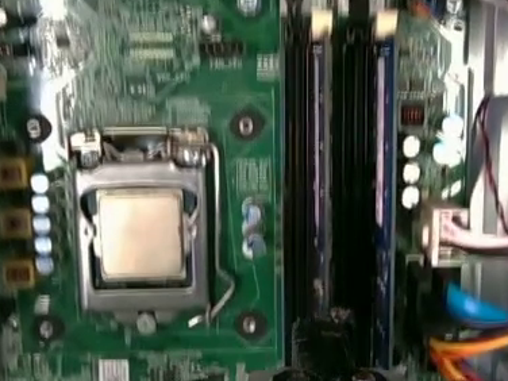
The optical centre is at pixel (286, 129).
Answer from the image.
Prompt: pos of the processor socket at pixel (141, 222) relative to cam, x right, y down, z forward, in cm
Response: -5.2, 3.3, 18.9

